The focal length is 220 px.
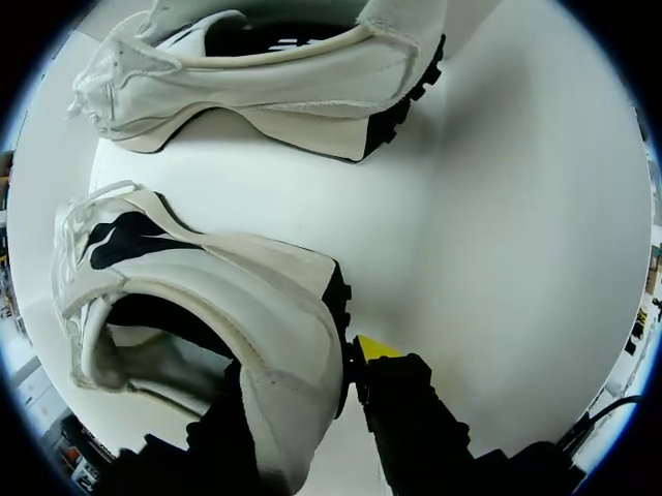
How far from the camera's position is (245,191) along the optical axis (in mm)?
137

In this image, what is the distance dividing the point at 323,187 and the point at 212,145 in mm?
91

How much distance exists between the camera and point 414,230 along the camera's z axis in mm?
140

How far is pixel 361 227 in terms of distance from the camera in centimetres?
14.1

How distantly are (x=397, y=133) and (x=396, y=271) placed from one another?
0.096 m

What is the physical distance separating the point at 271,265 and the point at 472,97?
0.165 m

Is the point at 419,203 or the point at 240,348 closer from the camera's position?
the point at 240,348

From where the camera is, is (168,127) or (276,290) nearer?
(276,290)

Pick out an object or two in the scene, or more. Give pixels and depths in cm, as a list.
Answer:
- shoe (208, 280): 7.2 cm

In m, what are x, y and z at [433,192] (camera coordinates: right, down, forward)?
(0.071, -0.041, 0.132)

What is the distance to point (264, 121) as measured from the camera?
0.110m

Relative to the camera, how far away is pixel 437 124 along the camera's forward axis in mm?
124

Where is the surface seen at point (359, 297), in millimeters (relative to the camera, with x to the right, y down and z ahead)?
(21, 30, 149)

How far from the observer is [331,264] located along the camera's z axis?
127 mm

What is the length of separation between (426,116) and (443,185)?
5.5 centimetres

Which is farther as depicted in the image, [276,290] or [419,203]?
[419,203]

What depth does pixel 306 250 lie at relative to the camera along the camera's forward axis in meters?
0.133

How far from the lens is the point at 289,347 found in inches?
2.87
